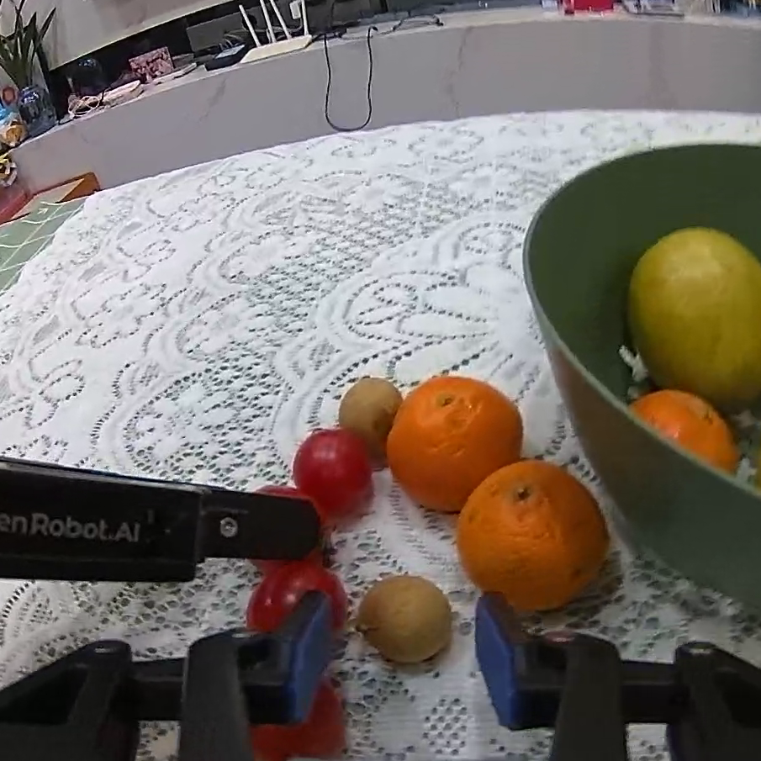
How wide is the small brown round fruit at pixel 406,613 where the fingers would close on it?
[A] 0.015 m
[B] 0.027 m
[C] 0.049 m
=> [B]
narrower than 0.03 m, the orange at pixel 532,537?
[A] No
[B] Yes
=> [A]
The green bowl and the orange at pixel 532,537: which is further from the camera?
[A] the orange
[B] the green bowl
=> [A]
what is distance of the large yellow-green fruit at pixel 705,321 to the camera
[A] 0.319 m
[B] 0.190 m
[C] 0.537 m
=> [B]
